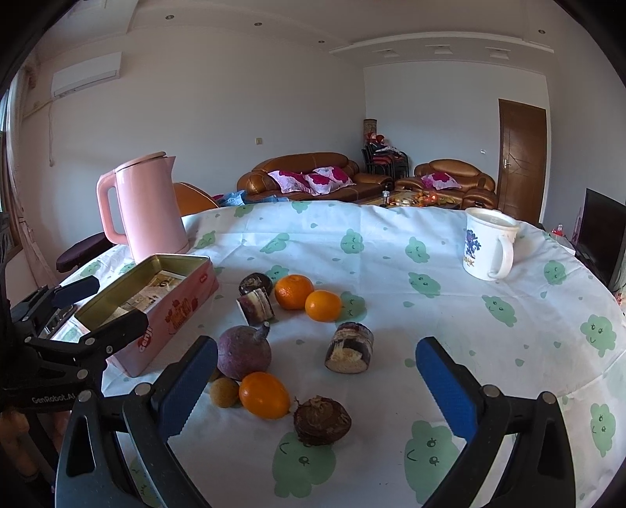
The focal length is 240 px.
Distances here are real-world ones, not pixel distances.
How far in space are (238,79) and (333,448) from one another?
3.334 metres

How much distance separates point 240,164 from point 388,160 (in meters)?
2.406

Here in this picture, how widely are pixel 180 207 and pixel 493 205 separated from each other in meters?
3.470

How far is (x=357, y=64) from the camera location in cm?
337.4

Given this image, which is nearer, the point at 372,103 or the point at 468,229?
the point at 468,229

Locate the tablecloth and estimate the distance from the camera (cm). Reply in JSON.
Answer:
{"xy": [391, 250], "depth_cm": 41.9}

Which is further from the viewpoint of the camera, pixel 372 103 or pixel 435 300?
pixel 372 103

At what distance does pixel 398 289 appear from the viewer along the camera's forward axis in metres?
0.306

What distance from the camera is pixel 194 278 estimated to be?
0.289m

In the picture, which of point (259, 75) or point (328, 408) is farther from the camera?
point (259, 75)

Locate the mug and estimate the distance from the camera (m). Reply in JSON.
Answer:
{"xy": [485, 250], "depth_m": 0.293}

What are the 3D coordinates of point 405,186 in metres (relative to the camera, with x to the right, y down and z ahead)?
(1.304, -1.201, 3.174)

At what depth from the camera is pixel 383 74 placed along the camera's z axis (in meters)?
3.349

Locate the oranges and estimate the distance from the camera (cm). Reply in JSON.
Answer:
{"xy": [294, 290], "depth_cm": 27.4}

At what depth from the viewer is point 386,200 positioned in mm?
1911

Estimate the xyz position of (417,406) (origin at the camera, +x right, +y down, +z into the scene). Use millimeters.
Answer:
(82, 112, 160)

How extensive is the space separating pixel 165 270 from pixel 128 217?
0.153m

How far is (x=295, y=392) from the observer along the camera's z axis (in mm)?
185

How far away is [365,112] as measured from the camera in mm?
3985

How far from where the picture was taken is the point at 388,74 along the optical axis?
3.277 meters
